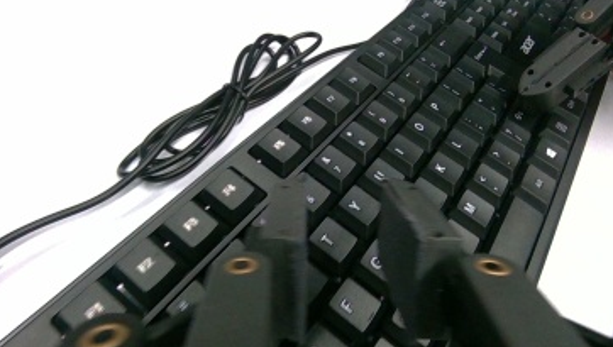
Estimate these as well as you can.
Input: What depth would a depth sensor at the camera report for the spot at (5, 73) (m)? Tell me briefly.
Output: Its depth is about 0.181 m.
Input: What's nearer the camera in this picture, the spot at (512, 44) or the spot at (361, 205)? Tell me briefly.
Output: The spot at (361, 205) is the nearer one.
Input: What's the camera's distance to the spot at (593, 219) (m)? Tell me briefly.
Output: Somewhere near 0.182 m.
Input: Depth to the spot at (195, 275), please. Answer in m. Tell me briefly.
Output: Approximately 0.120 m.
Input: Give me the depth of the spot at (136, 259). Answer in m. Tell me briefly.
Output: It's about 0.117 m away.
